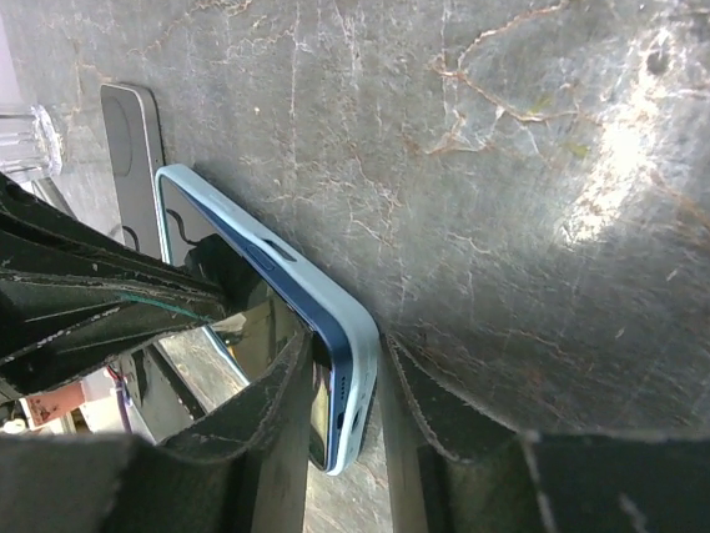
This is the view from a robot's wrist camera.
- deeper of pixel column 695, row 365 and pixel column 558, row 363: Pixel column 558, row 363.
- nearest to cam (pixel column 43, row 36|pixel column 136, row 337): Pixel column 136, row 337.
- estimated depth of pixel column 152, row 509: 38 mm.
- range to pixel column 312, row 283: 161 mm.
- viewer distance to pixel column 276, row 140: 170 mm.
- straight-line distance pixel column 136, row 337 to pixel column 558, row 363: 157 mm.
